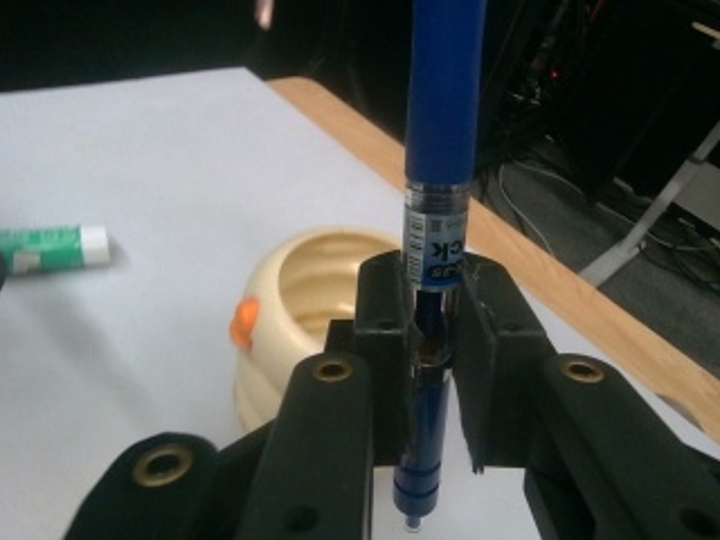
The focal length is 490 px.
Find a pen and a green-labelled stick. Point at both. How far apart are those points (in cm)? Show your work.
Pen: pixel (446, 91), depth: about 6.8 cm
Green-labelled stick: pixel (48, 246), depth: about 28.5 cm
Offset in the image plane: about 20.4 cm
Depth offset = 28.5 - 6.8 = 21.7 cm
Straight-line distance = sqrt(offset in the image plane^2 + depth offset^2) = sqrt(20.4^2 + 21.7^2) = 29.8 cm
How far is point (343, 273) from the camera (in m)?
0.26
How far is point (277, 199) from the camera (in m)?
0.41
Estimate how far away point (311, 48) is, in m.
1.39
